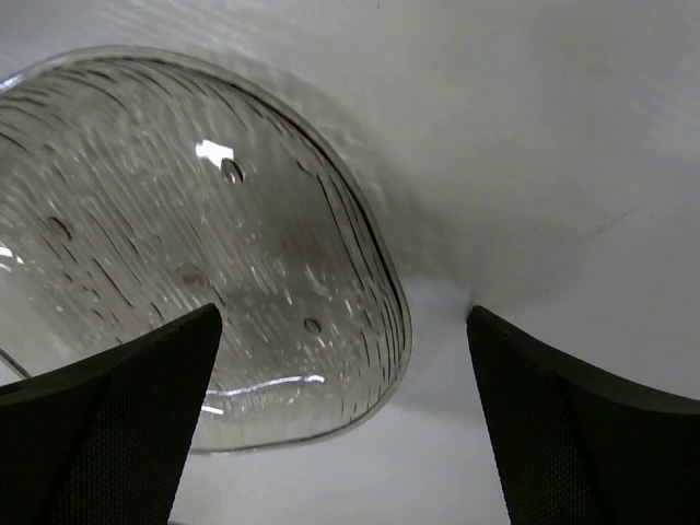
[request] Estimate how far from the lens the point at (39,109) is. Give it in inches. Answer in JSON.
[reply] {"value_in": 4.6}
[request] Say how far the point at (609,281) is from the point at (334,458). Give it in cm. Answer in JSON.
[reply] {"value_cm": 14.2}
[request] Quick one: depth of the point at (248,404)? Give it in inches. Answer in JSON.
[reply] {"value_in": 7.0}
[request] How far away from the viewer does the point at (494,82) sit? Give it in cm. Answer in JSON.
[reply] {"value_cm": 10.7}
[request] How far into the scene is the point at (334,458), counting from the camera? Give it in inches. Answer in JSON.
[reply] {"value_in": 7.9}
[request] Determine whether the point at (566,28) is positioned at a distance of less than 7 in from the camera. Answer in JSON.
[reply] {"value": true}
